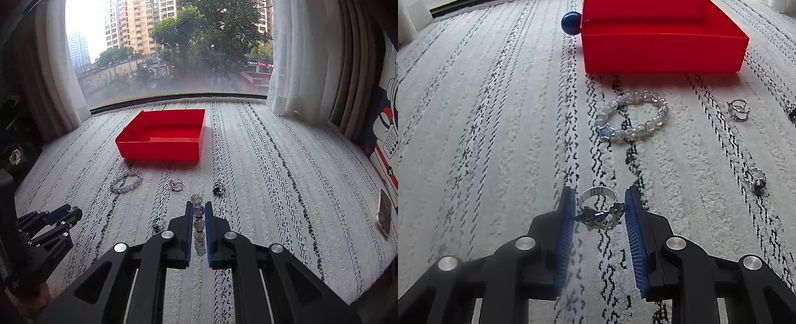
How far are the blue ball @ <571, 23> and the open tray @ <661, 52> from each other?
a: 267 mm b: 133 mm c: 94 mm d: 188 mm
b
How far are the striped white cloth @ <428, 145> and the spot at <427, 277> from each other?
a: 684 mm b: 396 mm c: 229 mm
c
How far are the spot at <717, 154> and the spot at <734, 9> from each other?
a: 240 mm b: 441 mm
b
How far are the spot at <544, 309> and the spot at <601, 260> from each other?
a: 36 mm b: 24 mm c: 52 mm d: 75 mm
c
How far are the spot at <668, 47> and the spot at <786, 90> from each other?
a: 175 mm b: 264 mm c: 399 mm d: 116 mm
a
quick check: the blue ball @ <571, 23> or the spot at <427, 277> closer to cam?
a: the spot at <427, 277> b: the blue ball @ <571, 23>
a
